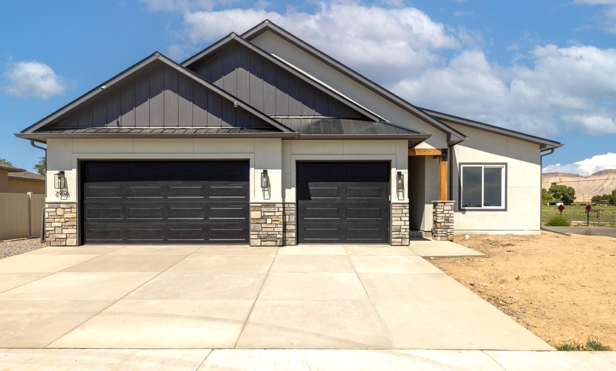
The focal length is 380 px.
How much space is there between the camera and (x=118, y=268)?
27.3 ft

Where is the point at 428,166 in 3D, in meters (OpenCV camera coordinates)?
(4.31, -0.67, 13.64)

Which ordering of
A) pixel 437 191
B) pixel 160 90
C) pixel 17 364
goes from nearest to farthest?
pixel 17 364
pixel 160 90
pixel 437 191

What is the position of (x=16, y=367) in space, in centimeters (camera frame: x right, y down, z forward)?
(-303, 189, 397)

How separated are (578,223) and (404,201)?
18.3 meters

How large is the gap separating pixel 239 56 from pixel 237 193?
4564 mm

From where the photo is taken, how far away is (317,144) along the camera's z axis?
37.0 ft

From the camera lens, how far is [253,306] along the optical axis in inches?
229

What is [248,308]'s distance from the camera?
5738 millimetres

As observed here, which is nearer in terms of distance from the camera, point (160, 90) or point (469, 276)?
point (469, 276)

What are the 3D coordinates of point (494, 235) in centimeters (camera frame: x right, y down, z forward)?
(679, 180, 1388)

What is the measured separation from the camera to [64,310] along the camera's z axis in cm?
568

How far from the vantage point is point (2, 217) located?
44.0ft

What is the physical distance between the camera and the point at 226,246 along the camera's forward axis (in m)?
11.1

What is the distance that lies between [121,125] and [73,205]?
2.67 m

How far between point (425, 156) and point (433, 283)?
23.9 ft

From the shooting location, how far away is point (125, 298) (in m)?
6.21

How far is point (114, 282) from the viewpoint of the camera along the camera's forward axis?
282 inches

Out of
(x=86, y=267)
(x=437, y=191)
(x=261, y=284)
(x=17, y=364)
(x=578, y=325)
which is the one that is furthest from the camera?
(x=437, y=191)

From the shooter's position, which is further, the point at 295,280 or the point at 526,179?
the point at 526,179

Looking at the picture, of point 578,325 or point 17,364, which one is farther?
point 578,325

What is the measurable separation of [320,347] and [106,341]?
2559 millimetres

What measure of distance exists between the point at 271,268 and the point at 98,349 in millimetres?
4247
